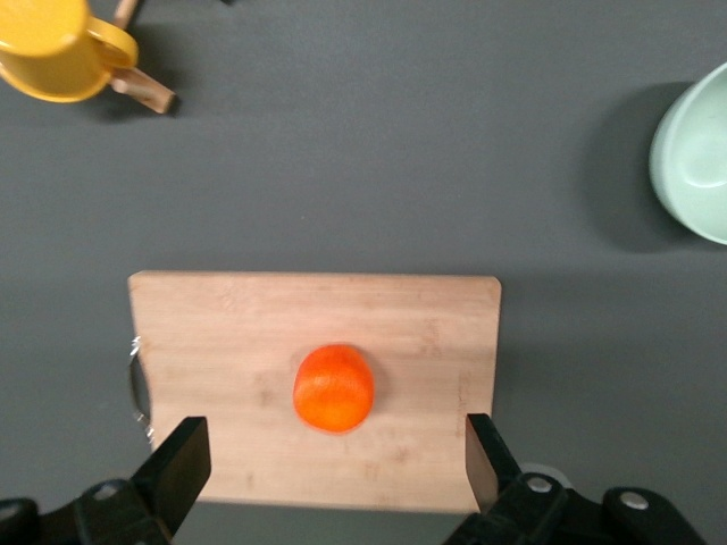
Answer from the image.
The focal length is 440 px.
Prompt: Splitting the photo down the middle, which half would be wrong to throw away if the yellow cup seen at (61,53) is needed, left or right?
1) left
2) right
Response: 1

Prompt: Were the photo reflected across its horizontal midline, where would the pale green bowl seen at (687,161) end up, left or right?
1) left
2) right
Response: 2

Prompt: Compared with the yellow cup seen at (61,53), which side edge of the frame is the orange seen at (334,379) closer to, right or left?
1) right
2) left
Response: 1

